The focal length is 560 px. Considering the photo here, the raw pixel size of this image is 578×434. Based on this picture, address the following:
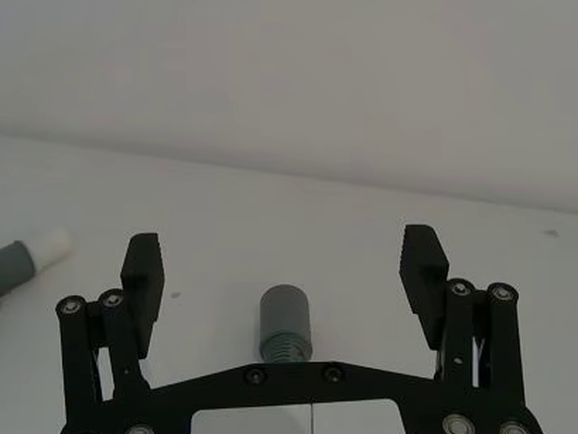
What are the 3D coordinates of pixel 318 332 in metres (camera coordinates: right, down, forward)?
(0.017, 0.067, 0.331)

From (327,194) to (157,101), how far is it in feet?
0.539

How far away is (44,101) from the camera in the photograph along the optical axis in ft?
1.589

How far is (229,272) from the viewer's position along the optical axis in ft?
1.234

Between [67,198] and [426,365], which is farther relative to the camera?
[67,198]

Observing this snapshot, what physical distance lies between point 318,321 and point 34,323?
0.169 m

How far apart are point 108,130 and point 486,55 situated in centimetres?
32.2

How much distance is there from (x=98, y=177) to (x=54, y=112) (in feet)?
0.295

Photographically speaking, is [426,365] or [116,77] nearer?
[426,365]

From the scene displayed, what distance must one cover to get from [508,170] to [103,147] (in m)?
0.349

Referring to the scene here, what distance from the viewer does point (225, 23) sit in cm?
41.2

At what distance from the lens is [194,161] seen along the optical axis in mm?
493

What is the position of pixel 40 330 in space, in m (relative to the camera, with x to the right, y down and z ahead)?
(-0.146, 0.066, 0.323)

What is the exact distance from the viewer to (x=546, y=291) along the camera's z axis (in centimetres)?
35.8

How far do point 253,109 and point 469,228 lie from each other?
192 millimetres

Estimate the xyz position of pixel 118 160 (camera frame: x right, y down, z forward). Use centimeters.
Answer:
(-14.9, -4.9, 47.5)

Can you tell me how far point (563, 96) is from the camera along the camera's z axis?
0.398 m

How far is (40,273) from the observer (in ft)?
1.180

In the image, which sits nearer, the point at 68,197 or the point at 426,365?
the point at 426,365

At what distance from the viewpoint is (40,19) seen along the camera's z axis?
43.5 centimetres

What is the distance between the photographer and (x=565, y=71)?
0.386 meters
